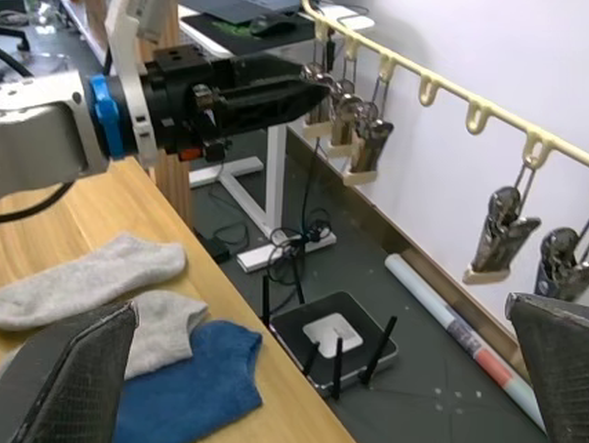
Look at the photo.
nearest to cam (point (522, 313)|point (82, 134)) = point (522, 313)
nearest to cam (point (411, 282)|point (246, 417)) = point (246, 417)
nearest to cam (point (286, 97)|point (262, 377)) = point (286, 97)
depth reading for point (224, 353) (centimeters) = 45.1
Distance (point (224, 353), point (522, 313)) (centimeters) = 37.6
estimated 3D distance, point (82, 134) to point (246, 417) (centimeters) = 24.6
point-to-point distance point (262, 377)–point (286, 97) (centimeters) = 23.5
